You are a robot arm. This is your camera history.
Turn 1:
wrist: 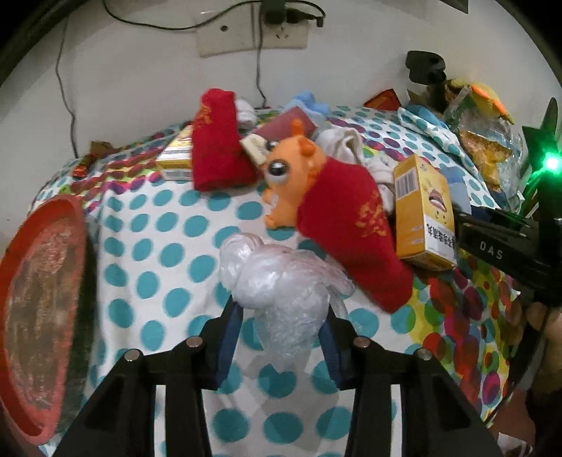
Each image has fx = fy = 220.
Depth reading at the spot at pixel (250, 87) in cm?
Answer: I'd estimate 29.1 cm.
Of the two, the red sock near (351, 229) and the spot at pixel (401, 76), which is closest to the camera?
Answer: The red sock near (351, 229) sits closer.
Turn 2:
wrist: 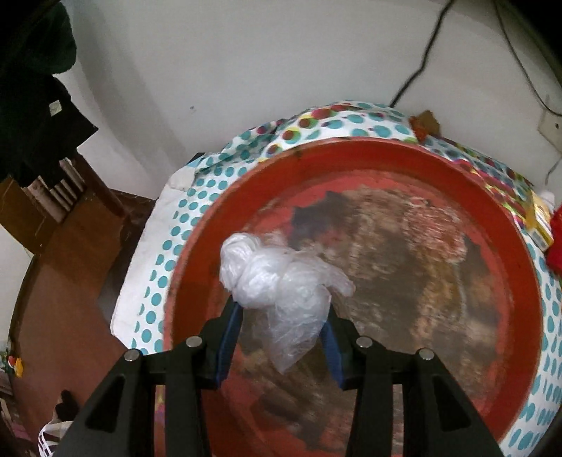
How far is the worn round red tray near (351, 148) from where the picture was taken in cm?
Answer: 19.9 cm or so.
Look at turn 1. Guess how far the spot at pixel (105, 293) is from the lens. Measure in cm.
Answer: 13.1 cm or so.
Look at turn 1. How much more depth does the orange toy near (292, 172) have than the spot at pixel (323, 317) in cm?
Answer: Depth difference is 3.8 cm.
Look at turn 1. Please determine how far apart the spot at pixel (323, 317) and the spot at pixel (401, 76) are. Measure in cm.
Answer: It's about 48.9 cm.
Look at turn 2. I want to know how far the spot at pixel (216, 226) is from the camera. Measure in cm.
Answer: 16.9 cm.
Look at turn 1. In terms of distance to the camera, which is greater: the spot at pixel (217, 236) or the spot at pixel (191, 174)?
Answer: the spot at pixel (191, 174)
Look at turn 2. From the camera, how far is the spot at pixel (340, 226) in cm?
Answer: I'd say 18.6 cm.
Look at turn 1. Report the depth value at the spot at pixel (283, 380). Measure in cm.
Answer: 11.7 cm, roughly.
